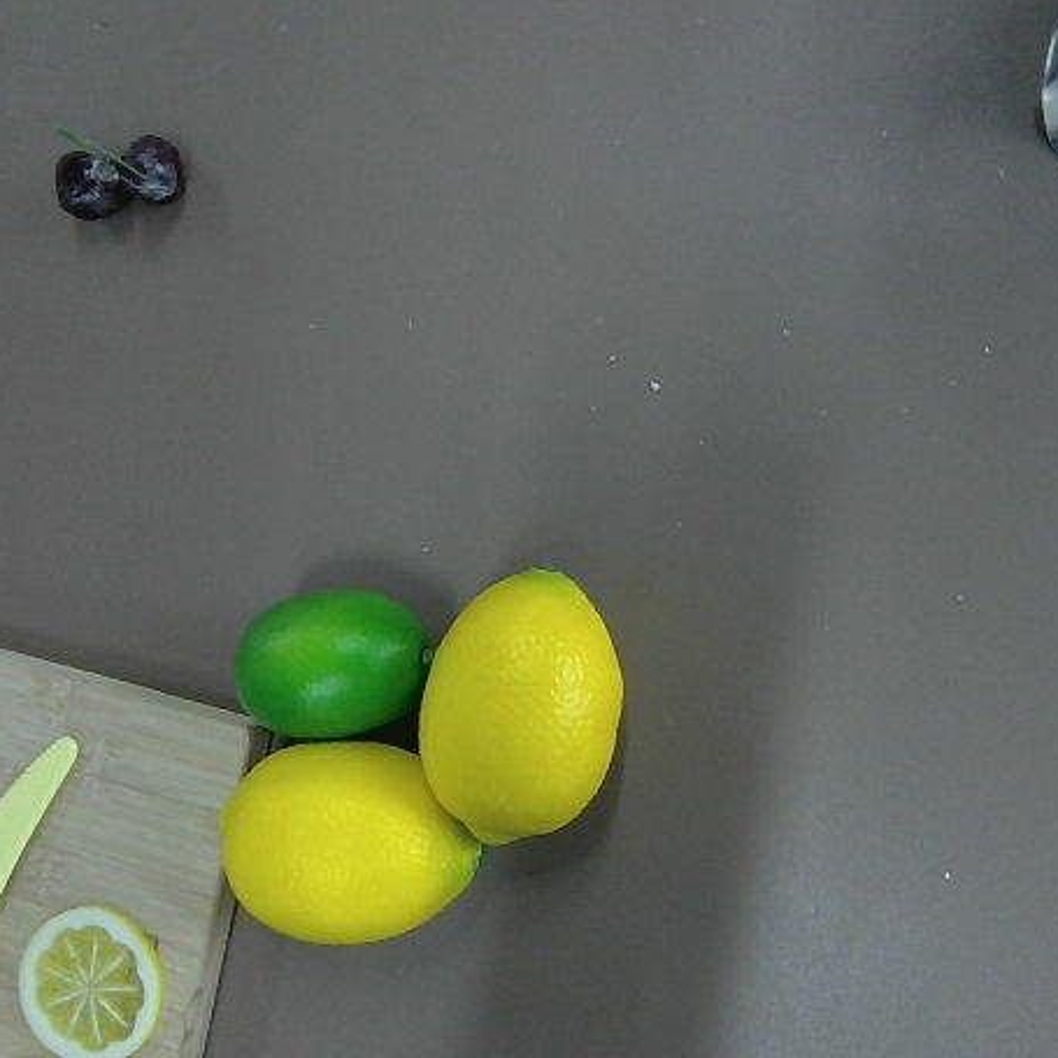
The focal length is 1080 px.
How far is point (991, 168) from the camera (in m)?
0.382
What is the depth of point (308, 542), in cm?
42.2
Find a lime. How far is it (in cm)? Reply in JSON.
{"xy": [329, 663], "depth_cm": 36.9}
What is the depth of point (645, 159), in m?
0.406
